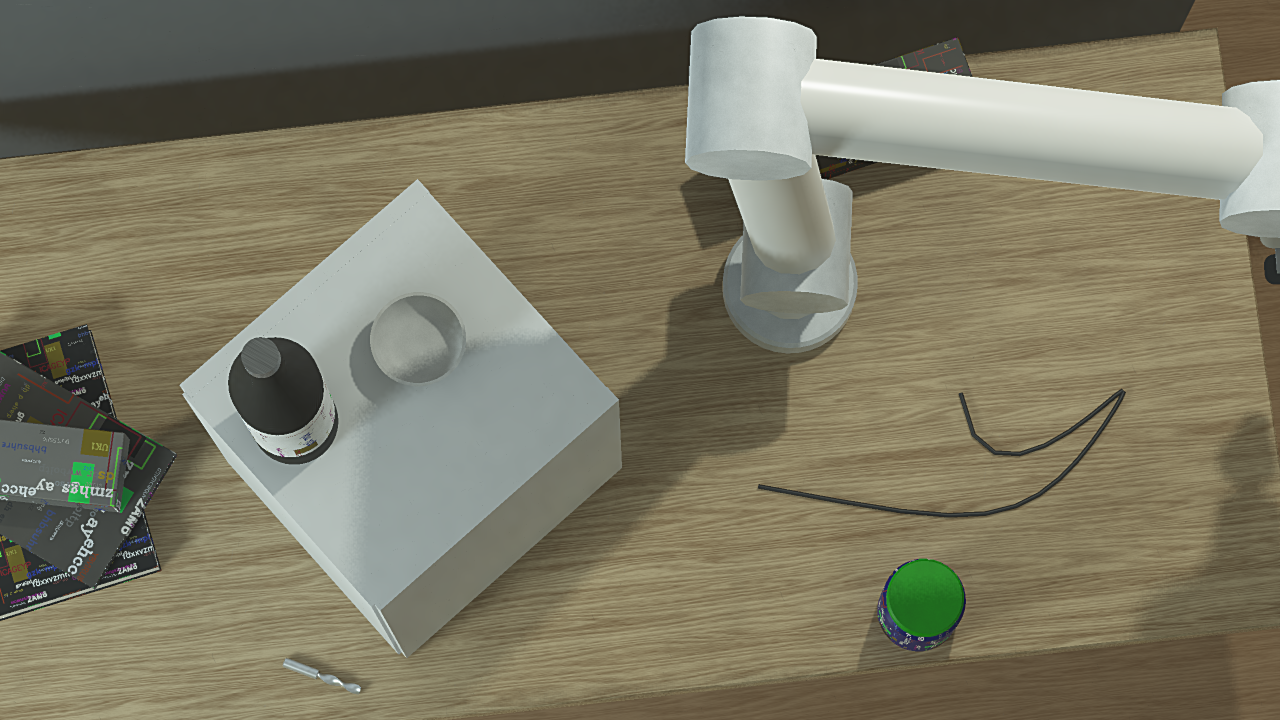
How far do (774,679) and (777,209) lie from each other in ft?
1.972

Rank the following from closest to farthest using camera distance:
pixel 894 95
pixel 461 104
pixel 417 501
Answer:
pixel 894 95 < pixel 417 501 < pixel 461 104

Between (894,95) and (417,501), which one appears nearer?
(894,95)

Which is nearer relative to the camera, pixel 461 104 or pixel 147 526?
pixel 147 526

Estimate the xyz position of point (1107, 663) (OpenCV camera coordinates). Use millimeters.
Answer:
(528, 343, 4280)

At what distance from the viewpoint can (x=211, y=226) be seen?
3712 millimetres

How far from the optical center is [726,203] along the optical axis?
3714mm

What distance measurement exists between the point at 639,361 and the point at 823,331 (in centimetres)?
18.2

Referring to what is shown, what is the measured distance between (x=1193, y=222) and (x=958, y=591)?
0.463 metres

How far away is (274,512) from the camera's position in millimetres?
3602

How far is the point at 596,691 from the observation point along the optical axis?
3.624 meters

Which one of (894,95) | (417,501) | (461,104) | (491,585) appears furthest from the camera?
(461,104)

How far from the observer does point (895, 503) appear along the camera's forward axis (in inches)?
143.99

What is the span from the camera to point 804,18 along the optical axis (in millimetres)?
3821

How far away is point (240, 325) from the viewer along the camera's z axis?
3.693 metres

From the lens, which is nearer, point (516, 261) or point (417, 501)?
point (417, 501)

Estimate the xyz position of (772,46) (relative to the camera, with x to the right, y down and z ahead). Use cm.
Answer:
(10.4, -24.5, 296.6)

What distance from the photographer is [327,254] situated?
370.6cm

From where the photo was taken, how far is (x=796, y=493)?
365.5 cm

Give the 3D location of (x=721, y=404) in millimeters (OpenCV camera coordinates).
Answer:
(79, 43, 3676)

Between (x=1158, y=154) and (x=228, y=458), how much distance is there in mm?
992

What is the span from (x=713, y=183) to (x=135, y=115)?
2.051ft

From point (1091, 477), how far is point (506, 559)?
573 mm
